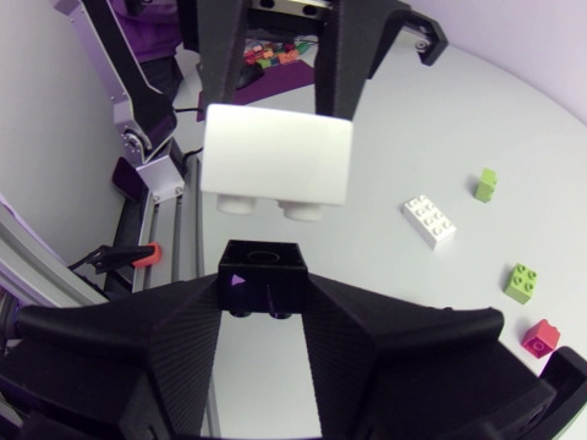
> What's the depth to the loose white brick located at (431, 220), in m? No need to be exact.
The depth is 0.29 metres.
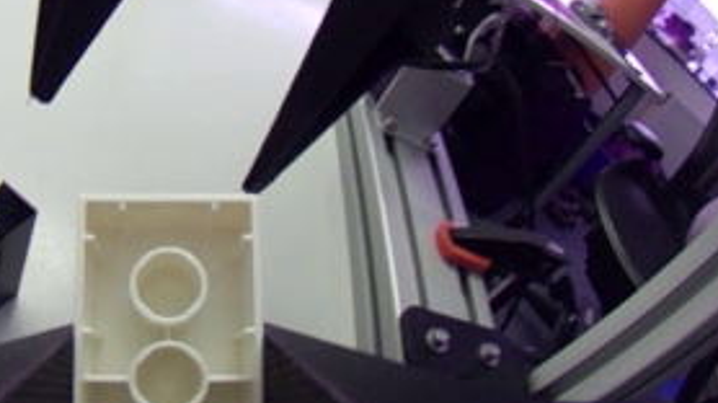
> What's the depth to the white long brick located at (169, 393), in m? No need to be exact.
The depth is 0.09 metres.
